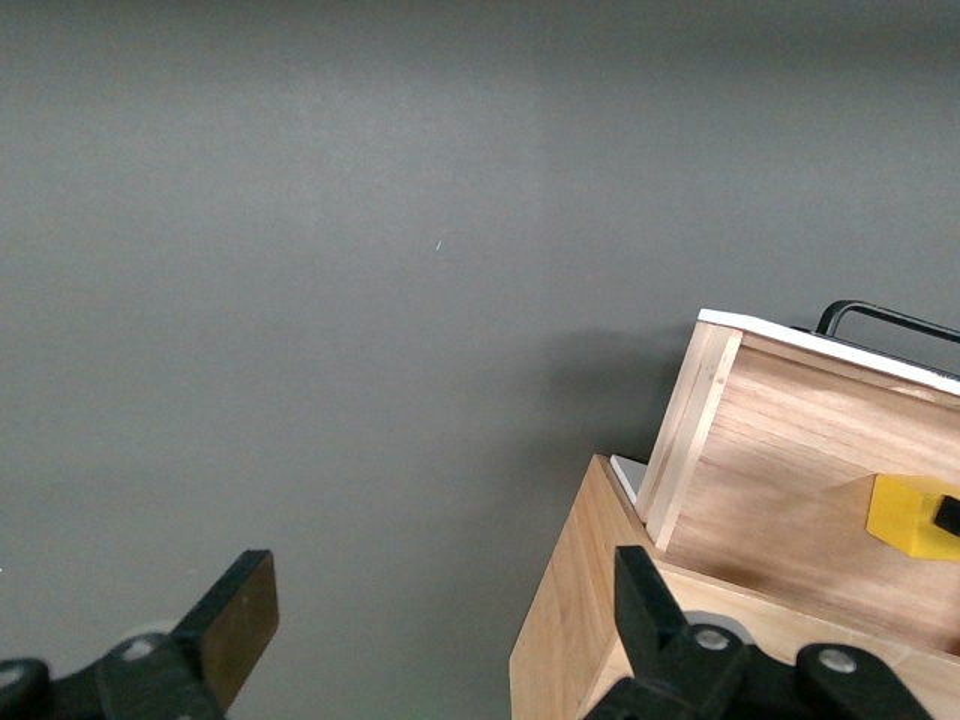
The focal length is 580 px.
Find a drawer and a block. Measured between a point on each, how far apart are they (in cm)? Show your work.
Drawer: pixel (765, 452), depth ≈ 45.4 cm
Block: pixel (906, 516), depth ≈ 42.6 cm
Offset in the image plane ≈ 10.1 cm
Depth offset = 45.4 - 42.6 = 2.8 cm
Total distance = √(offset in the image plane² + depth offset²) = √(10.1² + 2.8²) = 10.5 cm
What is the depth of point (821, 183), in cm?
52.8
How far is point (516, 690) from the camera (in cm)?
57.4
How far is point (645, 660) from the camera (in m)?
0.120
